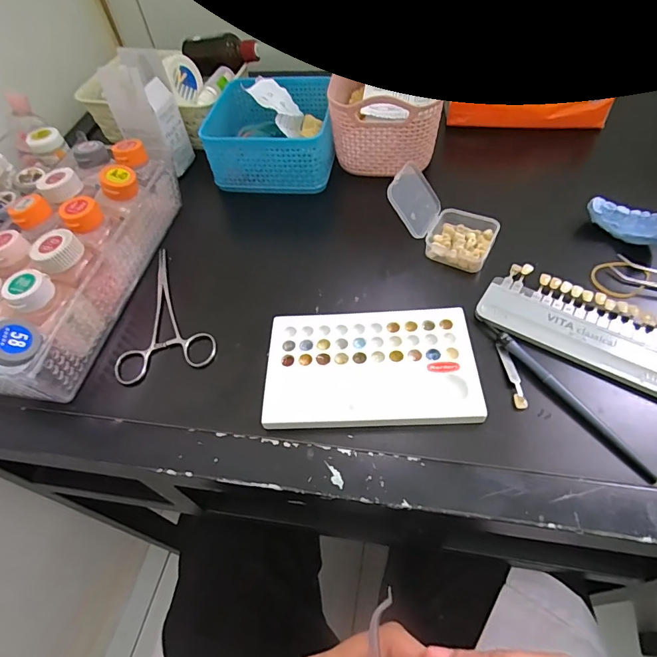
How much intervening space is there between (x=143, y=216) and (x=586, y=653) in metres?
0.498

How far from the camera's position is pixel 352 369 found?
1.027ft

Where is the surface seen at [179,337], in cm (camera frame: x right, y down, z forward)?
(-12.4, 0.7, 35.1)

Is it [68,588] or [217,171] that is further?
[68,588]

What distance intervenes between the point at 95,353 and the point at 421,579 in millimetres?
353

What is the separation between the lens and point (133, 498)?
469mm

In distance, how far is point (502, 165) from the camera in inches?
20.85

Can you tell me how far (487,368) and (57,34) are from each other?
2.242 feet

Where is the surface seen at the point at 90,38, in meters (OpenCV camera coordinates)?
(-0.339, -0.414, 0.601)

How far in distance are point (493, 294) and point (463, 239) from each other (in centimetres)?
6.8

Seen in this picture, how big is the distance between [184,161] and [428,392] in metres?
0.389

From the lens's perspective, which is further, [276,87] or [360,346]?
[276,87]

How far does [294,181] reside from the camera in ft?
1.444

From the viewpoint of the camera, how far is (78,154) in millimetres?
395

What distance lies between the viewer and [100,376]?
34.5 cm

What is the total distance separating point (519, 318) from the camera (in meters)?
0.329

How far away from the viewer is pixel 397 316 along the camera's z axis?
0.337m

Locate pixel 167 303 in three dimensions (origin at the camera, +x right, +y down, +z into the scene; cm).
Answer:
(-14.3, -2.2, 37.5)

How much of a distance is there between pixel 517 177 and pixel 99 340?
507mm

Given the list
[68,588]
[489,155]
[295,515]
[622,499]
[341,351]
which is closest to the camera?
[622,499]

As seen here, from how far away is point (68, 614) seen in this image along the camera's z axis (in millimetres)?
654

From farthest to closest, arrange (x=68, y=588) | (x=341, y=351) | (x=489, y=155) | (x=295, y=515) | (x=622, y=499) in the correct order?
(x=68, y=588) → (x=489, y=155) → (x=295, y=515) → (x=341, y=351) → (x=622, y=499)

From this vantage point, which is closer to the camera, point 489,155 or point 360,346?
point 360,346
